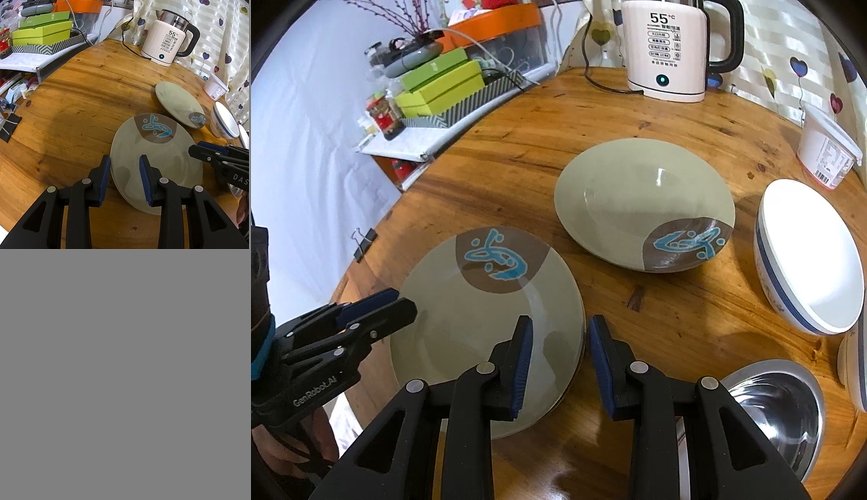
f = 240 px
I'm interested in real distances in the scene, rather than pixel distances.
- the spot at pixel (408, 142) distance from the spot at pixel (412, 212): 0.311 meters
- the spot at pixel (759, 247)–the spot at pixel (480, 92) distance: 0.521 meters
- the spot at pixel (408, 142)-the spot at pixel (759, 247) closer to camera: the spot at pixel (759, 247)
